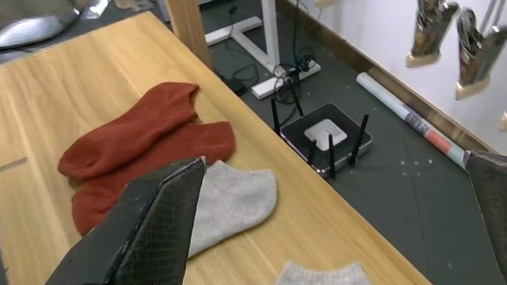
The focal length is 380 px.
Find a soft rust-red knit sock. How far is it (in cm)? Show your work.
Position in the image: (164, 109)
Opposite edges: (64, 174), (197, 87)
Span in pixels = sqrt((197 - 64)^2 + (174 - 87)^2) = 159 px
True span: about 18.4 cm
Depth = focal length * true span / span in pixels = 380 * 18.4 / 159 = 44.0 cm
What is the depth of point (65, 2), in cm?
27.1
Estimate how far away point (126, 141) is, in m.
0.422
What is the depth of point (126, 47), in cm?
58.5
